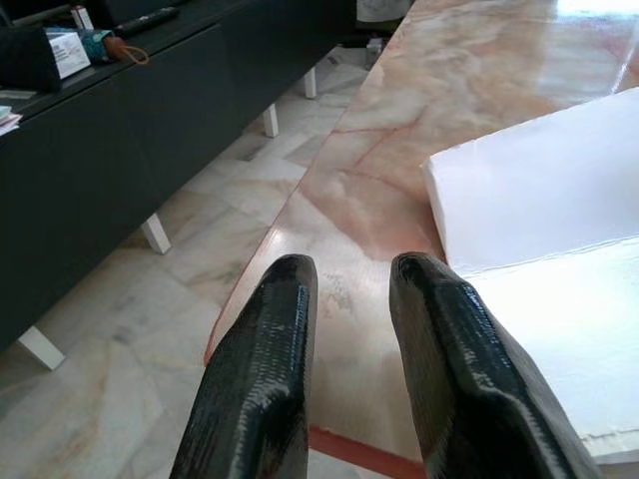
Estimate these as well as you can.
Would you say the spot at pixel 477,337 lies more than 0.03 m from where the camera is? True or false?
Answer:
True.
